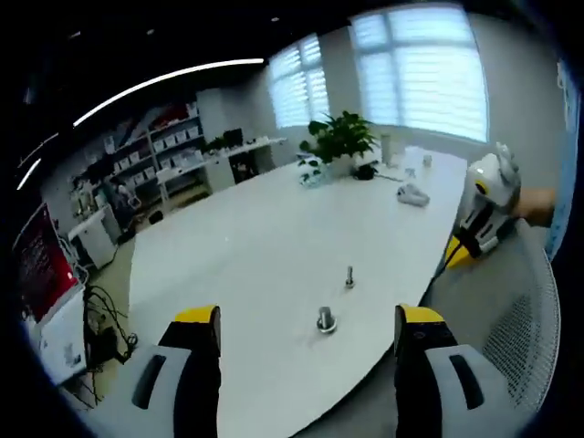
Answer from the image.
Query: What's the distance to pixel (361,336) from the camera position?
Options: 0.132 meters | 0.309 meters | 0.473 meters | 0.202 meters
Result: 0.309 meters
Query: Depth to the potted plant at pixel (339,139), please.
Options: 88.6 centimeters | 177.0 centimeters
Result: 88.6 centimeters
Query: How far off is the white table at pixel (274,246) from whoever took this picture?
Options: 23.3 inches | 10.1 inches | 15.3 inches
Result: 23.3 inches
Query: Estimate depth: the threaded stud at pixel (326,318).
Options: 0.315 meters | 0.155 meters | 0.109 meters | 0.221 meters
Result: 0.315 meters
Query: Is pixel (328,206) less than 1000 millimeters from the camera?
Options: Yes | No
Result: Yes
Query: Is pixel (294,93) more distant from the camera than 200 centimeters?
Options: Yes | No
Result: Yes
